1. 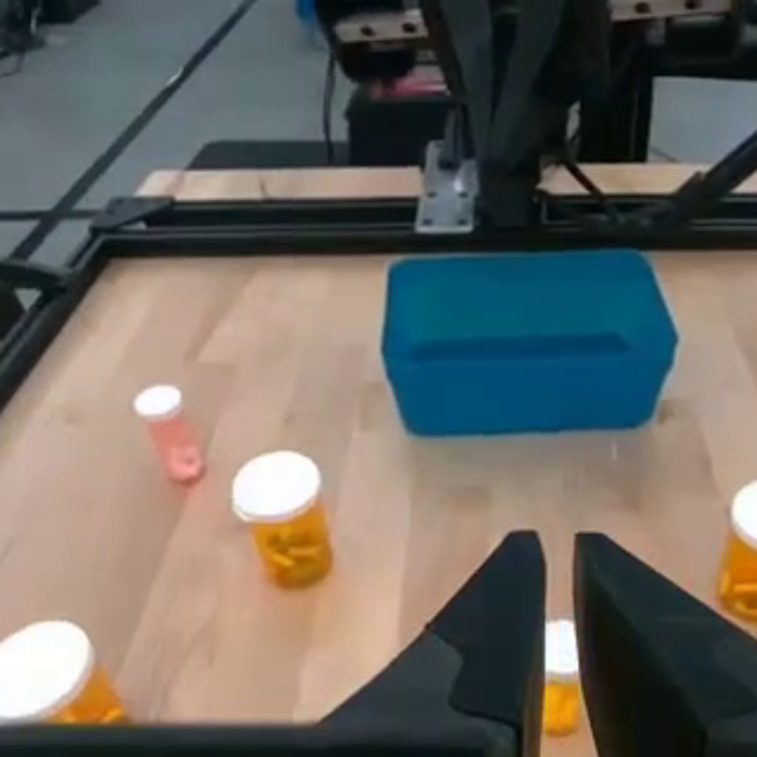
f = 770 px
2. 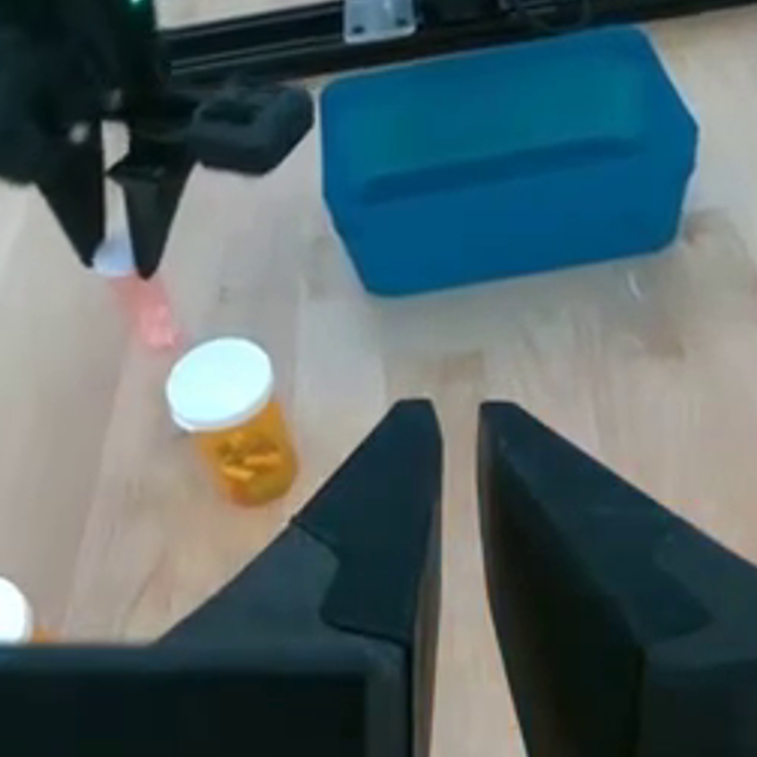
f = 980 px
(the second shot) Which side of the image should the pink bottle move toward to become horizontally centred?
Right.
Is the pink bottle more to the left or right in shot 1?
Left.
